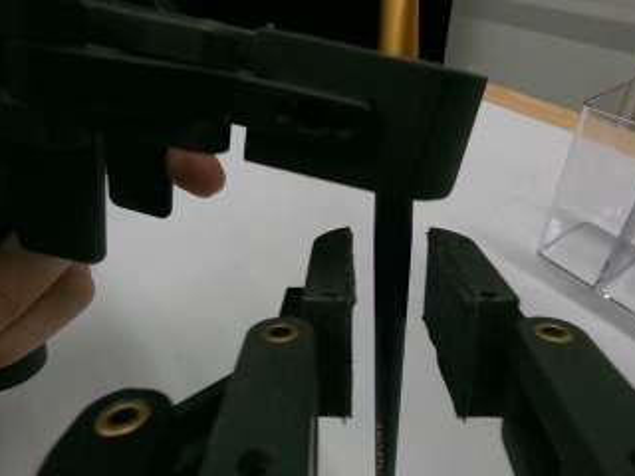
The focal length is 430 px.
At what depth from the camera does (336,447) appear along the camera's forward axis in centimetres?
18.6

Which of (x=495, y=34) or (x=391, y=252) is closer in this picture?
(x=391, y=252)

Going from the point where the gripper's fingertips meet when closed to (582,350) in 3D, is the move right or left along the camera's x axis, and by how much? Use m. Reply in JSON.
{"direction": "right", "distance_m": 0.022}

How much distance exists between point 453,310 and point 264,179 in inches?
11.56

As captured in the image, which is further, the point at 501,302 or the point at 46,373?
the point at 46,373

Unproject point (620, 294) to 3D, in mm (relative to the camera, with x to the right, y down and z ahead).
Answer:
(169, 32, 226)

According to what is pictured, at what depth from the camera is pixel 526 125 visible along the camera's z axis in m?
0.41

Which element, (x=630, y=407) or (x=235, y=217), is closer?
(x=630, y=407)

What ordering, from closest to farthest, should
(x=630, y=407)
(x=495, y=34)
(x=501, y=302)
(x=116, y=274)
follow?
(x=630, y=407) < (x=501, y=302) < (x=116, y=274) < (x=495, y=34)

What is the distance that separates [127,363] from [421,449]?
0.15m

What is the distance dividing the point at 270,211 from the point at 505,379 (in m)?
0.26

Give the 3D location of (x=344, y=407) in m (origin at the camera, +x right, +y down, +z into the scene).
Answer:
(0.005, 0.031, 0.079)

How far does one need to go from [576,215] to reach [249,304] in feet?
0.64

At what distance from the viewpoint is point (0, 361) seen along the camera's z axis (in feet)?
0.50

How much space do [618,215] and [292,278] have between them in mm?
183

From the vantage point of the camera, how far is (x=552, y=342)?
64 mm

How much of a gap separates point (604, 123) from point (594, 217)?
0.168 feet

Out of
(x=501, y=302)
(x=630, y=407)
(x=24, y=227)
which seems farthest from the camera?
(x=24, y=227)

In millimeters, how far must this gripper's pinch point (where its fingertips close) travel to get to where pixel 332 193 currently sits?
231

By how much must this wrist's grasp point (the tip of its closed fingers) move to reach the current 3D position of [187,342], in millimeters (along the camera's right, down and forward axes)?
(-87, 49, 125)

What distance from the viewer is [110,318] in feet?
0.83

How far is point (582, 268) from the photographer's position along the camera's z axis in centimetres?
24.1

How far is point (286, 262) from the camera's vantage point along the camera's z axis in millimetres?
280

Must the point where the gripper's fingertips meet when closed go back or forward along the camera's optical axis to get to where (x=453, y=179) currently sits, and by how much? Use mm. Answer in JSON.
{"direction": "back", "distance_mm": 28}

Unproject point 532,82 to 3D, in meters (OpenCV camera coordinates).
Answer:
(0.730, -0.528, 1.398)

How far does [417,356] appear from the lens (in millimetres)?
217

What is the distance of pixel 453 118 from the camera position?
0.246 feet
